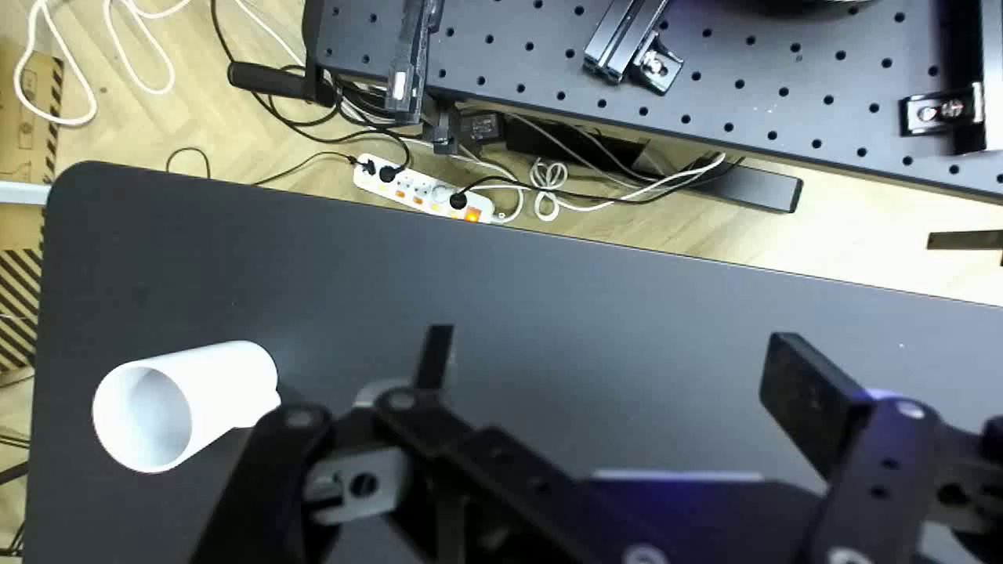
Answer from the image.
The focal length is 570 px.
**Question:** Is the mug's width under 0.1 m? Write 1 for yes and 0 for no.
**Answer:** 1

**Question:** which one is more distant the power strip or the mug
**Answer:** the power strip

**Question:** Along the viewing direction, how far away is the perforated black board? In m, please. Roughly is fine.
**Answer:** approx. 0.46 m

